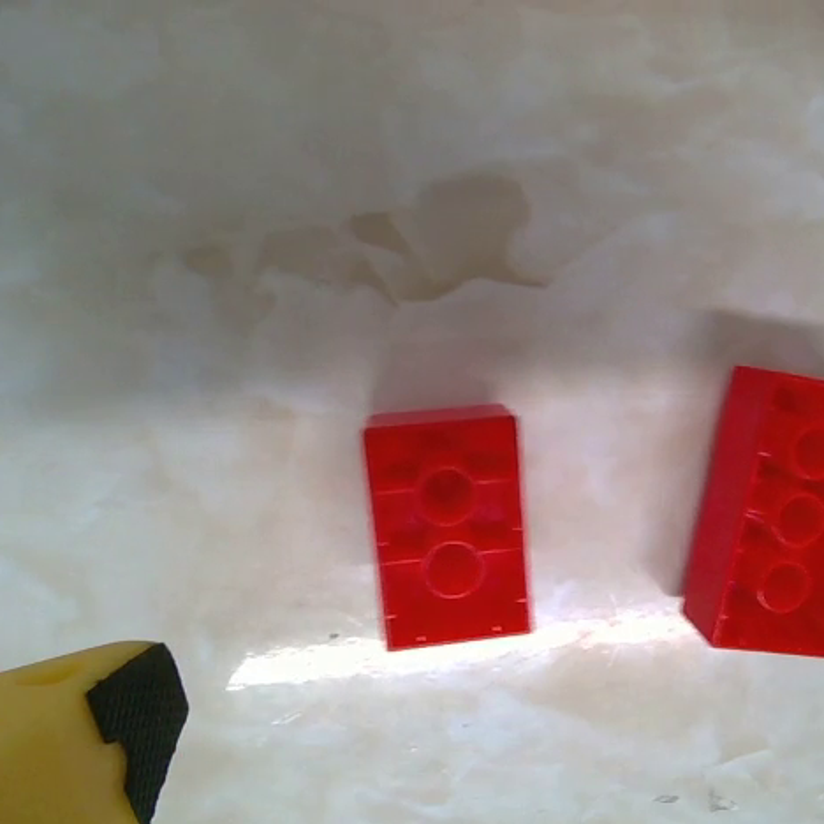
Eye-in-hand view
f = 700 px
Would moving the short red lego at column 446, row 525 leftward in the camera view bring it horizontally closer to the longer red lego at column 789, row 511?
No.
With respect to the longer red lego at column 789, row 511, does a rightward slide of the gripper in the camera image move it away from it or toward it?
Toward it.
